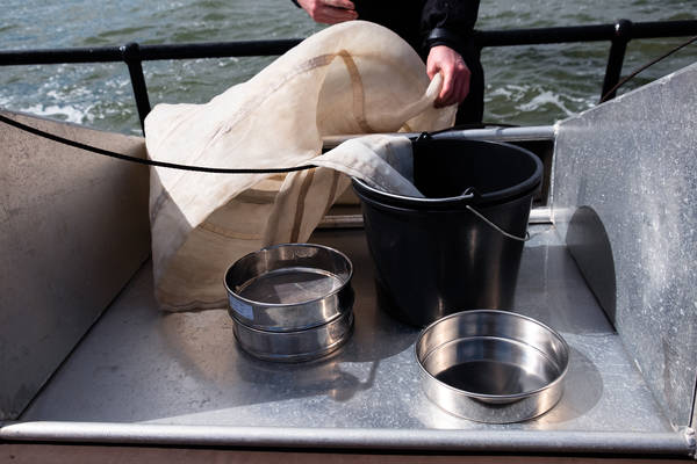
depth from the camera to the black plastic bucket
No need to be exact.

1.4 m

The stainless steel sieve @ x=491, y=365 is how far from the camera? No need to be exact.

1.5 m

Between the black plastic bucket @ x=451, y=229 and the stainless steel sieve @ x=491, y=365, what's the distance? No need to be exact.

0.2 m

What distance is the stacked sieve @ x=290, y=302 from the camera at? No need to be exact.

1.6 m

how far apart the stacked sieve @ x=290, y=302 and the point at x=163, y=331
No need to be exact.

0.2 m

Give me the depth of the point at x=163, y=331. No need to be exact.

1.6 m

